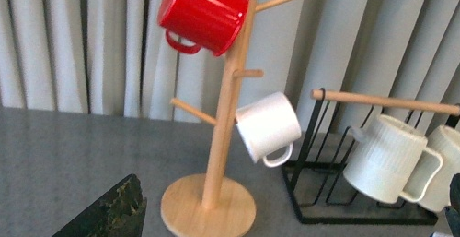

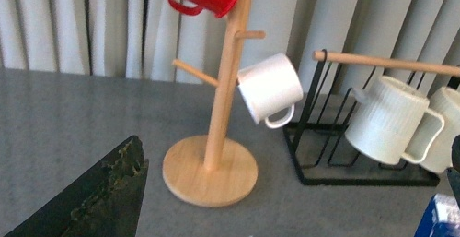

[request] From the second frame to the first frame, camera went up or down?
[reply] up
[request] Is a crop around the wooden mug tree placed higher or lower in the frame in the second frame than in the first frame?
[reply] higher
